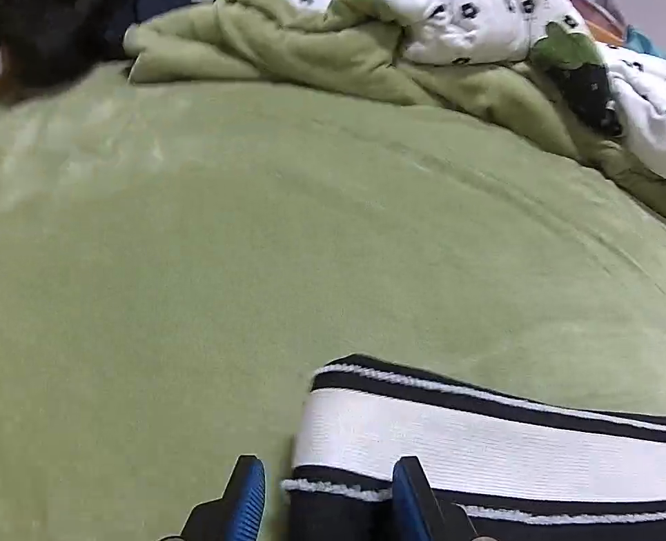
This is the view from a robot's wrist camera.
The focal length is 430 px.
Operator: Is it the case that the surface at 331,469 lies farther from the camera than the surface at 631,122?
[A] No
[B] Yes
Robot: A
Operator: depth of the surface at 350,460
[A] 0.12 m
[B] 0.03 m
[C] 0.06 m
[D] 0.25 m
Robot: A
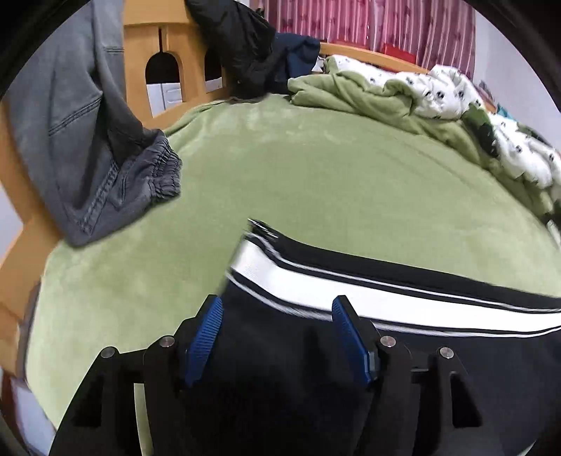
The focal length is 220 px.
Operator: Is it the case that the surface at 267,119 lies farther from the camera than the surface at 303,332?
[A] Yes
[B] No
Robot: A
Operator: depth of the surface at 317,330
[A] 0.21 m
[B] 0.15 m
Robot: B
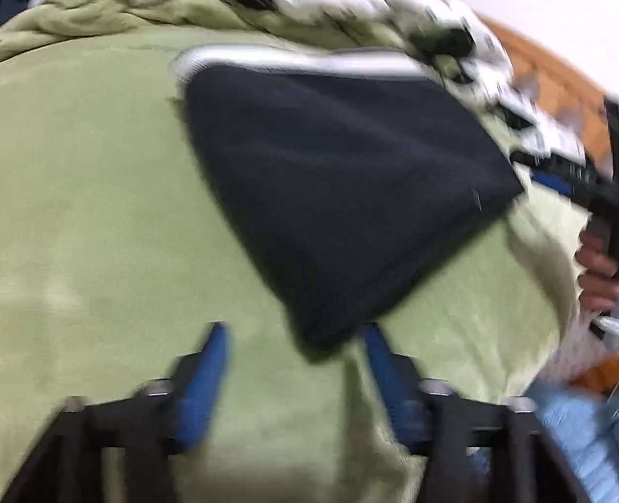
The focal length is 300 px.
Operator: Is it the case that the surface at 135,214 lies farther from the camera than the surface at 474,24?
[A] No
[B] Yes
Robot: A
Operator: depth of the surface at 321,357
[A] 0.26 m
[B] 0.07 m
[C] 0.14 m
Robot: C
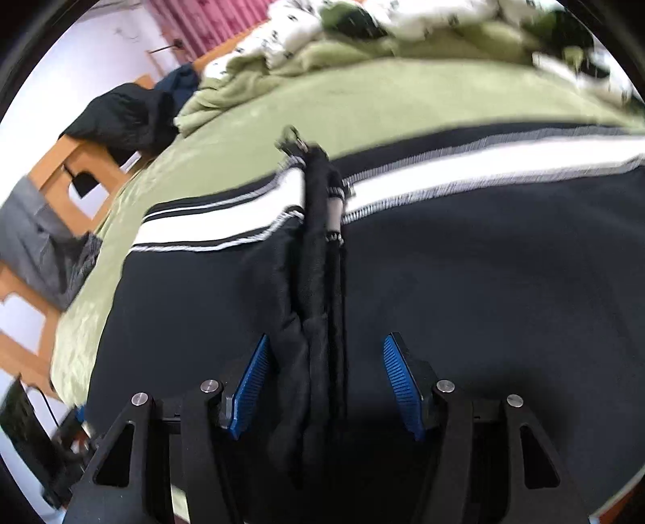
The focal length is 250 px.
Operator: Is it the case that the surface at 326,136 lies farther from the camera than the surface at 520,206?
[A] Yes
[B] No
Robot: A
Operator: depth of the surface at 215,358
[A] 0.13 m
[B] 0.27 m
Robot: A
